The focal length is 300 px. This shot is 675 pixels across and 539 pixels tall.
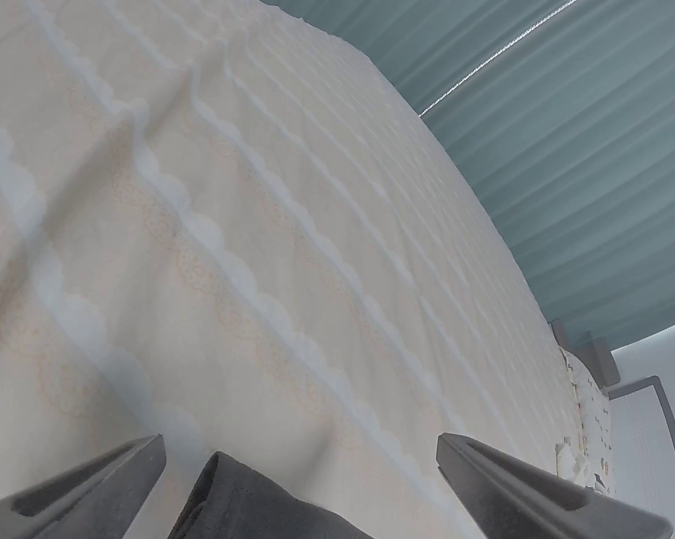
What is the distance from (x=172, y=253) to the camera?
0.12m

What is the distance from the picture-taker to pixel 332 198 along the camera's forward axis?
0.25m

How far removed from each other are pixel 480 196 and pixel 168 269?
59.43 inches

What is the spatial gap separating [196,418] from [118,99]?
7.26 inches

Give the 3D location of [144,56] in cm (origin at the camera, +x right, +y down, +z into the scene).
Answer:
(-13.9, -16.7, 17.1)

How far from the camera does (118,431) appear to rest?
0.251ft

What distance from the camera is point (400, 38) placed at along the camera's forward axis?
1149mm

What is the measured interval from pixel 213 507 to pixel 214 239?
122mm

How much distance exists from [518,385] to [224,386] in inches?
19.57

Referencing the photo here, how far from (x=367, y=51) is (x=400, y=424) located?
1529mm

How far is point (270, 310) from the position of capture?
0.15 metres

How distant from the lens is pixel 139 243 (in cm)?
11.4

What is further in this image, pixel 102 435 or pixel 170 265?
pixel 170 265

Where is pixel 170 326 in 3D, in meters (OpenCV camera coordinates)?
(-0.069, 0.023, 0.109)

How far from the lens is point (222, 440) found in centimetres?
10.2

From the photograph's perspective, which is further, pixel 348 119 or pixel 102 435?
pixel 348 119

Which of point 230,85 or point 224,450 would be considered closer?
point 224,450

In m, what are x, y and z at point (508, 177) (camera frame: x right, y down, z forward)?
(0.796, -0.433, 1.281)

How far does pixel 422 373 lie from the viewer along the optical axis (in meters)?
0.23

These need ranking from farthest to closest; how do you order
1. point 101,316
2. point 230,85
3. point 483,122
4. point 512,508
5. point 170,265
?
point 483,122 > point 230,85 > point 170,265 > point 101,316 > point 512,508

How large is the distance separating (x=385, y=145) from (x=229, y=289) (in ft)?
1.34

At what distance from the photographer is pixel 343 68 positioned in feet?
1.94

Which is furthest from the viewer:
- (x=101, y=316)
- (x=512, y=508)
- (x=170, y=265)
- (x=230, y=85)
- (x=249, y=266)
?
(x=230, y=85)
